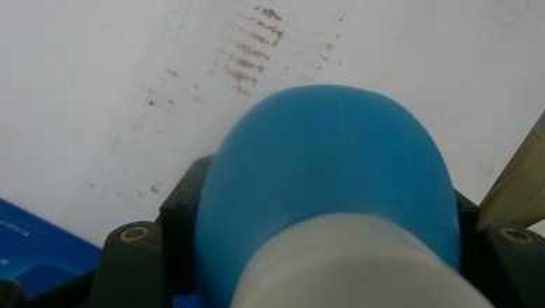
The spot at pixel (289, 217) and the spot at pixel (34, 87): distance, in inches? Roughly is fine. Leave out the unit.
11

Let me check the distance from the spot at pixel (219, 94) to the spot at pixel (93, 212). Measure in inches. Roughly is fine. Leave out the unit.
6

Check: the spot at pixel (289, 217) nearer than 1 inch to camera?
No.

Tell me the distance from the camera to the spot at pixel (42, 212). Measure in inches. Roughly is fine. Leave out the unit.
11

